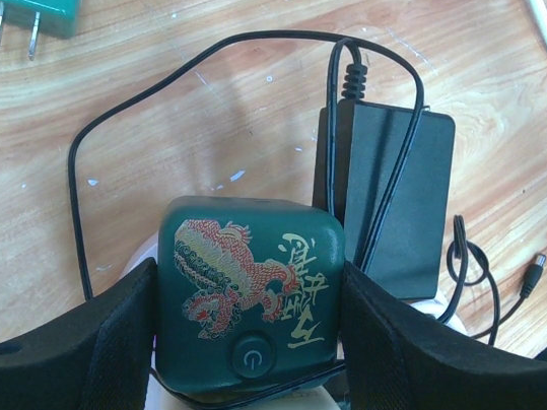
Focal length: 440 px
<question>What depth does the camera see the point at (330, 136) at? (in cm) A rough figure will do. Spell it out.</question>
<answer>Fifteen centimetres</answer>
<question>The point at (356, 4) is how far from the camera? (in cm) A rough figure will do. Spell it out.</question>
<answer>Twenty-five centimetres</answer>
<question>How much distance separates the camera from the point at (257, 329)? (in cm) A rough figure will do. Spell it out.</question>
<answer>Thirteen centimetres</answer>
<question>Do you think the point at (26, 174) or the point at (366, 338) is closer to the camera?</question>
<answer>The point at (366, 338)</answer>
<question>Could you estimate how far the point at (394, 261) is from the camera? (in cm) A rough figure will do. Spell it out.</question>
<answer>Sixteen centimetres</answer>
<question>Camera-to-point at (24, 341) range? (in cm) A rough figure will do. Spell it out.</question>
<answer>Eight centimetres</answer>
